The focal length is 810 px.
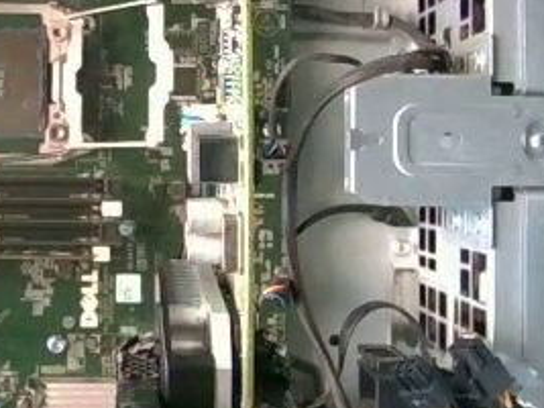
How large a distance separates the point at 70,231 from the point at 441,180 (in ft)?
0.544

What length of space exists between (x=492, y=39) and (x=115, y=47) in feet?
0.542

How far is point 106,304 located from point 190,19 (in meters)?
0.137

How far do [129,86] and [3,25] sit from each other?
6.6cm

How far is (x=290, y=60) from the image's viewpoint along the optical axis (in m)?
0.379

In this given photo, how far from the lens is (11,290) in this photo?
36.4 centimetres

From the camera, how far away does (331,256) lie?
39.7cm

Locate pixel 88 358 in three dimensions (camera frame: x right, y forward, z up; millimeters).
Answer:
(-85, 370, -71)

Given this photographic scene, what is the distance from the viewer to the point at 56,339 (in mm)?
367

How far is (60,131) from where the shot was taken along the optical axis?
35.9 cm

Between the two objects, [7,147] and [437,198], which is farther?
[7,147]

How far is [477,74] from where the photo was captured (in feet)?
1.013

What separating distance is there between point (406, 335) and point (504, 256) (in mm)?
102

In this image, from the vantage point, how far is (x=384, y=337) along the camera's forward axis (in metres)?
0.402

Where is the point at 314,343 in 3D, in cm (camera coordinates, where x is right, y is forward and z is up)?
(1.9, 39.1, -6.5)

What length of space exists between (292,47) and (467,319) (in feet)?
0.482

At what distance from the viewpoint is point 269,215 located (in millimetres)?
380

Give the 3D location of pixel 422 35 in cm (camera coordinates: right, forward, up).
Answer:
(7.0, 38.3, 7.9)

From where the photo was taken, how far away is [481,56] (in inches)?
12.53
